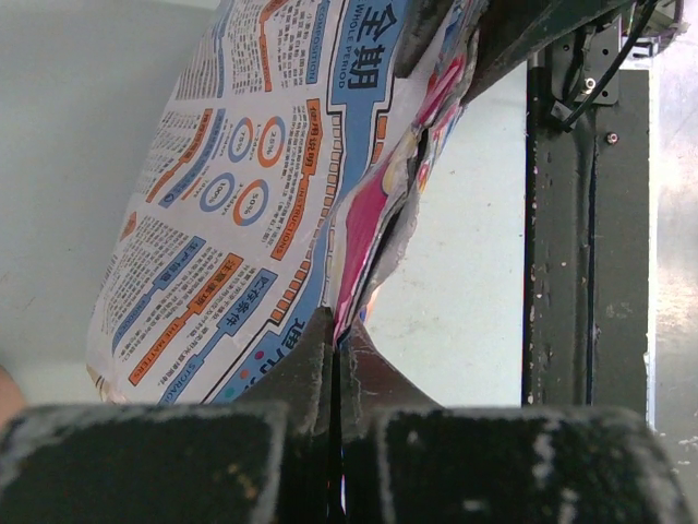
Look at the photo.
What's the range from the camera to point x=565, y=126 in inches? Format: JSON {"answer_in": 17.2}
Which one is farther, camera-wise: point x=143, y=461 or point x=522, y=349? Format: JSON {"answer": "point x=522, y=349"}
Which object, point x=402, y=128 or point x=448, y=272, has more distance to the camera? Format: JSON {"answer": "point x=448, y=272"}
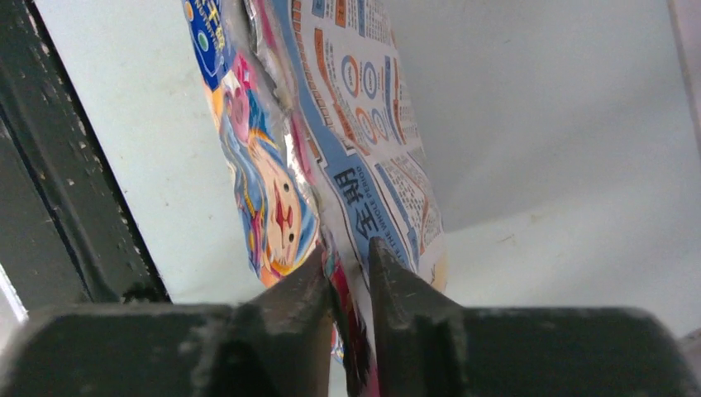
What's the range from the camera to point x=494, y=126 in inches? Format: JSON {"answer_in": 17.0}
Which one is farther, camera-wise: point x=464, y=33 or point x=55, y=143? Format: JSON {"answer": "point x=464, y=33"}
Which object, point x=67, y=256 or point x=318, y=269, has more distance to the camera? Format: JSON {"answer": "point x=67, y=256"}
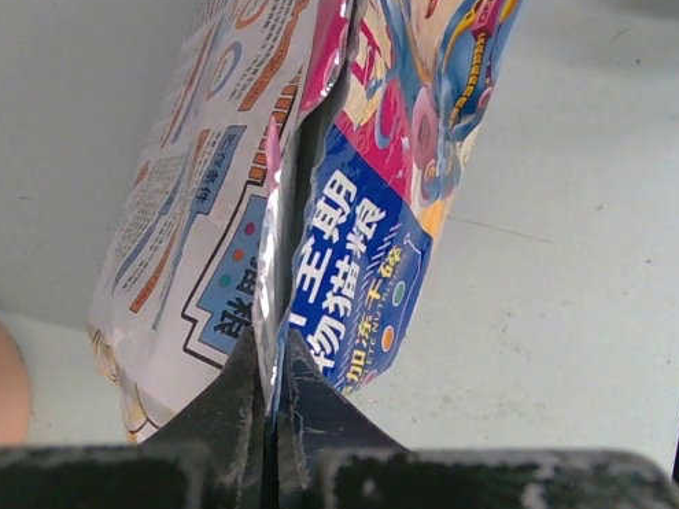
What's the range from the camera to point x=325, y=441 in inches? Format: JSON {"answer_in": 3.1}
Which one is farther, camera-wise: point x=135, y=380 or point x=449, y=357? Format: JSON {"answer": "point x=449, y=357"}
